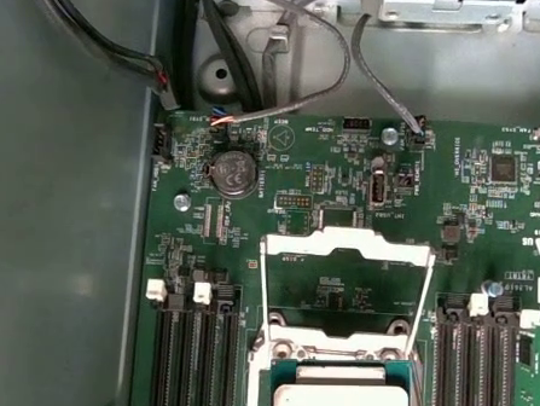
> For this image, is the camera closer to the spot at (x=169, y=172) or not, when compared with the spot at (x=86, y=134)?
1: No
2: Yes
1
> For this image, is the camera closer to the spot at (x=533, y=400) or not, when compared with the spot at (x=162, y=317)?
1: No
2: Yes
2
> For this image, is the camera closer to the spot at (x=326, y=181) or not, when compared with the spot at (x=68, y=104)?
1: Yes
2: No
2
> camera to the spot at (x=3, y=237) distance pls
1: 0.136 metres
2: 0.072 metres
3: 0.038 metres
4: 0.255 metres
1
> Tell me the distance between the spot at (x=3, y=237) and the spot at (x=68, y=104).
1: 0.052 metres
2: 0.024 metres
1
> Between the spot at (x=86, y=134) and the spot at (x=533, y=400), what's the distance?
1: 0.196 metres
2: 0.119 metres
1
